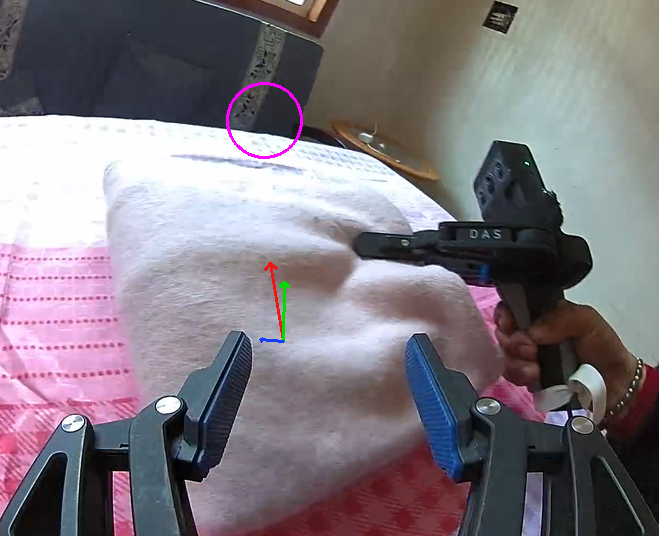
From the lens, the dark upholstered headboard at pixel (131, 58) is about 78.5 cm away.
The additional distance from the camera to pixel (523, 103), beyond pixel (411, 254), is 109.5 cm.
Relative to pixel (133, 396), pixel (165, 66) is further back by 70.5 cm.
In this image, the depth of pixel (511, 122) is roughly 138.5 cm.
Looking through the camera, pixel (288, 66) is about 119.8 cm away.
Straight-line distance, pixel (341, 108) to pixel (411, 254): 172.4 cm.
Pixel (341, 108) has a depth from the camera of 171.5 cm.
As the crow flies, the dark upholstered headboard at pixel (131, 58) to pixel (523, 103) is 166.5 cm.
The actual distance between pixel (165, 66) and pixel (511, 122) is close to 151.8 cm.
